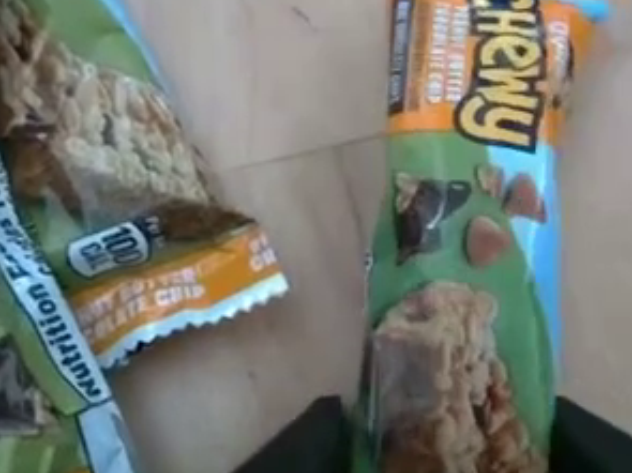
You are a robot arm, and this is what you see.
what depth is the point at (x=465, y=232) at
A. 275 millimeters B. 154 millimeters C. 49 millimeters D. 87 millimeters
D. 87 millimeters
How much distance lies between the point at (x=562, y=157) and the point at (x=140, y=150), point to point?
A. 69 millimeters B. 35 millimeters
A. 69 millimeters
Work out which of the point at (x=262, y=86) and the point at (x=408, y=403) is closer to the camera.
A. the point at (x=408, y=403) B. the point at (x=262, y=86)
A. the point at (x=408, y=403)
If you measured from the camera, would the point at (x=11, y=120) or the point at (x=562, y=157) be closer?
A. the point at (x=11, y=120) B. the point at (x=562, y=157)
A. the point at (x=11, y=120)
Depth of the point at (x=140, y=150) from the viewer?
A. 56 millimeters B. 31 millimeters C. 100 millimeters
C. 100 millimeters
